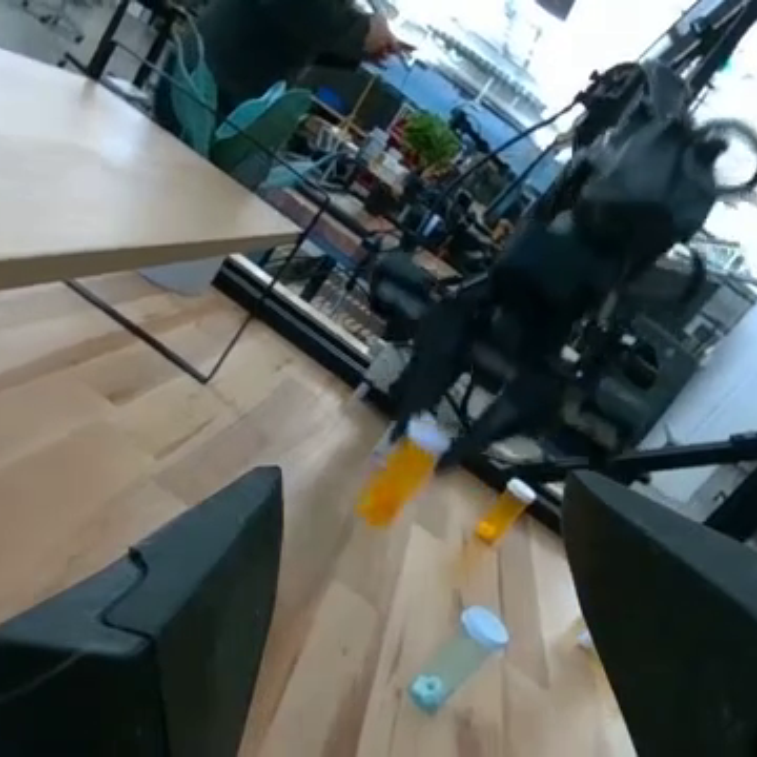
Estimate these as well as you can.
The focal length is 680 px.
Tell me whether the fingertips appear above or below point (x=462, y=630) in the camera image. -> Above
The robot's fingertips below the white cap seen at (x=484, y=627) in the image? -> No
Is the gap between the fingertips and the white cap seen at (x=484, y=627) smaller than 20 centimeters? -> No
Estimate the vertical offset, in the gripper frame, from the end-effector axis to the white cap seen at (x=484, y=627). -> Down 19.6 centimeters
